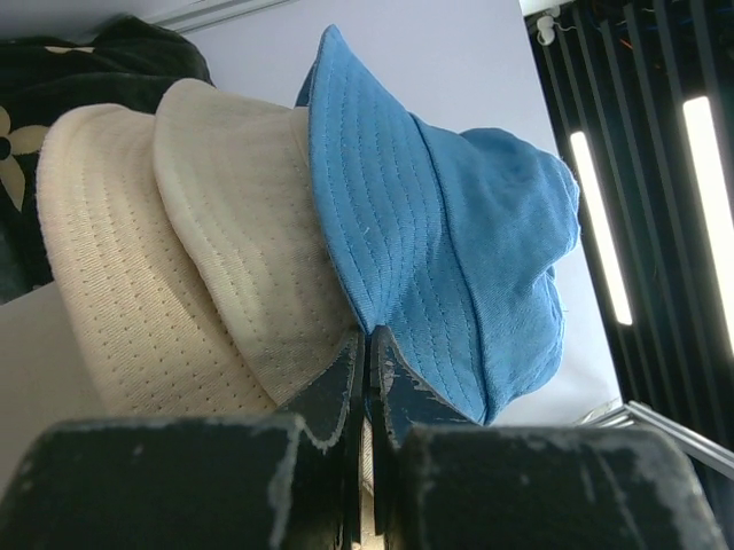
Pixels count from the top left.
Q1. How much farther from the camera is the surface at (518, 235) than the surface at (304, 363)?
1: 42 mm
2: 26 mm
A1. 2

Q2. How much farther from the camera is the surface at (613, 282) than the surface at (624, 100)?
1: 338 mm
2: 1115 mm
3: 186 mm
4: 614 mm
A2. 4

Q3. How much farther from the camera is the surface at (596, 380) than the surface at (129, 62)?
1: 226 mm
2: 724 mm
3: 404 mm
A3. 3

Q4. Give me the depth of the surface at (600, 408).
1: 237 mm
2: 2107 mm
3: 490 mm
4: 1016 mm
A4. 4

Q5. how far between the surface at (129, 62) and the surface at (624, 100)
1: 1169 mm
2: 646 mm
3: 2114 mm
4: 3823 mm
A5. 3

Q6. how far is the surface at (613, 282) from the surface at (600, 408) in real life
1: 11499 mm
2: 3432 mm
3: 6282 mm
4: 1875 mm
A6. 4

